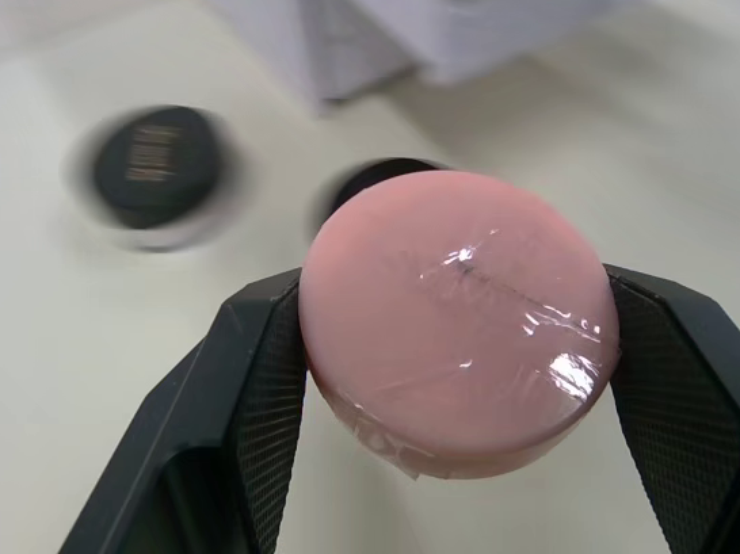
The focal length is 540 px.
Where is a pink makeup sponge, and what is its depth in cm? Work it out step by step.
Position in the image: (457, 310)
Edges: (348, 426), (559, 215)
Apparent size = sqrt((559 - 348)^2 + (426 - 215)^2) = 298 px
True size: about 4.9 cm
Distance = focal length * true size / apparent size = 540 * 4.9 / 298 = 8.9 cm
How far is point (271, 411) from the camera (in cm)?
6.9
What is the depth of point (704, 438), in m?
0.06
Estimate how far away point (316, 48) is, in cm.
21.1
